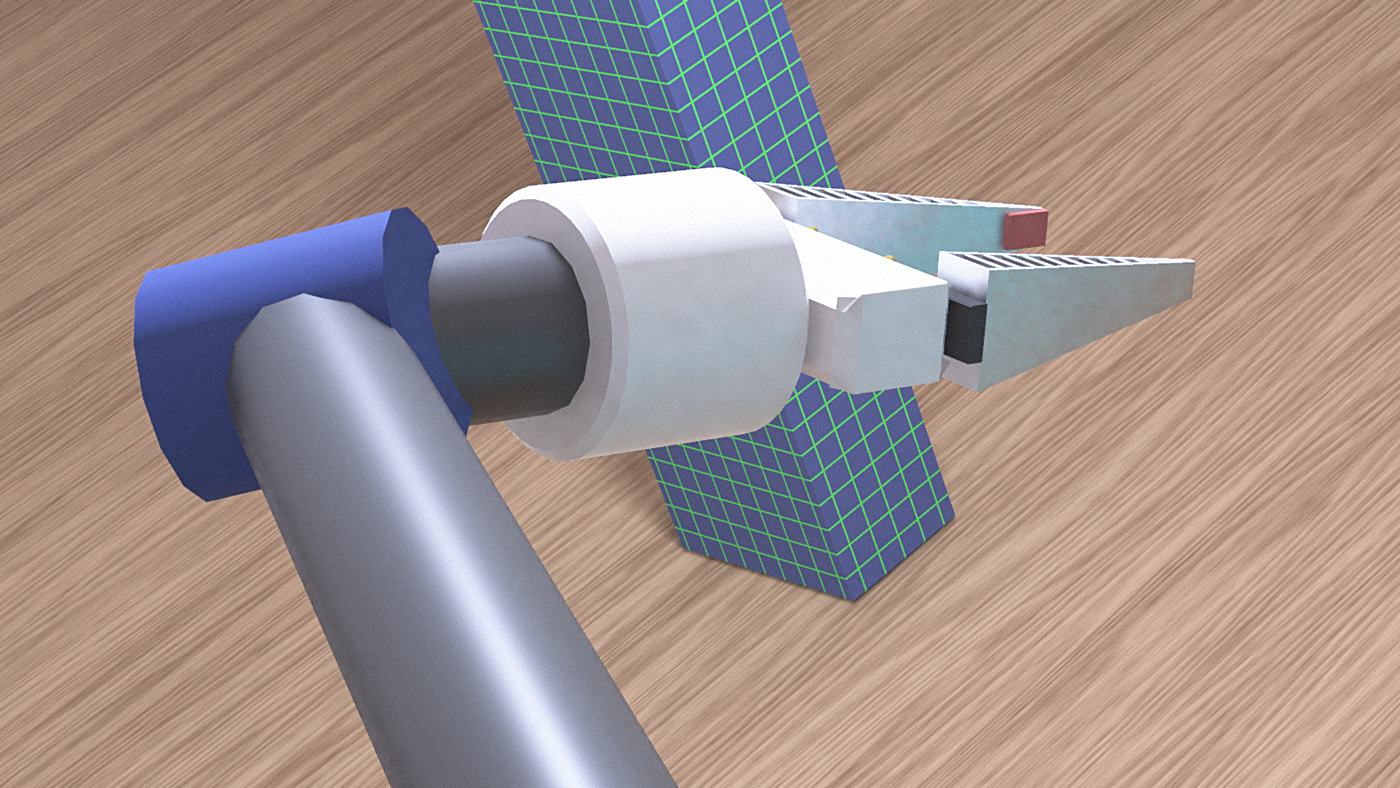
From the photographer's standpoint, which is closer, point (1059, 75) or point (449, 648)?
point (449, 648)

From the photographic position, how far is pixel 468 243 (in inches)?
36.70

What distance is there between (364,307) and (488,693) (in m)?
0.23

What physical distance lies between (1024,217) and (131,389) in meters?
2.19

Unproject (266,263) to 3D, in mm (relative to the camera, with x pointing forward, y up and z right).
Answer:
(886, 32, -106)

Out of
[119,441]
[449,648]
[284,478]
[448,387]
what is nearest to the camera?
[449,648]

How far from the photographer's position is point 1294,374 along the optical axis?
2.59m

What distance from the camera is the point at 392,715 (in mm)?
681

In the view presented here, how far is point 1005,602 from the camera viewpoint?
96.86 inches

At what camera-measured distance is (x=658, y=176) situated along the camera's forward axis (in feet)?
3.15

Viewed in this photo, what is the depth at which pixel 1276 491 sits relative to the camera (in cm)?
247.1

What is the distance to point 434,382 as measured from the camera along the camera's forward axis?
891 millimetres

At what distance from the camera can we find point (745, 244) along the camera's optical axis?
945 mm

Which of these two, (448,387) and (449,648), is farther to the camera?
(448,387)

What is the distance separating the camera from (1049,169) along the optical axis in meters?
2.98

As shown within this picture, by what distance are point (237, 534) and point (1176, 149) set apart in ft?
2.69

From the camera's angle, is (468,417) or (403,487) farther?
(468,417)

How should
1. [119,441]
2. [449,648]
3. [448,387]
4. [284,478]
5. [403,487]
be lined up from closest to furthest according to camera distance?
[449,648] < [403,487] < [284,478] < [448,387] < [119,441]

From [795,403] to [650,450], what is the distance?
0.621ft

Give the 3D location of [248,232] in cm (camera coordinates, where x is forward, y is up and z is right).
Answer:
(339.3, 15.1, -42.2)

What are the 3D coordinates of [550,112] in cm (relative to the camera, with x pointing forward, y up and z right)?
(244.4, 19.0, -10.1)

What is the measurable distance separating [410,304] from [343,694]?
1.77 metres

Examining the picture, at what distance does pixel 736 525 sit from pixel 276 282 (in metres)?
1.70
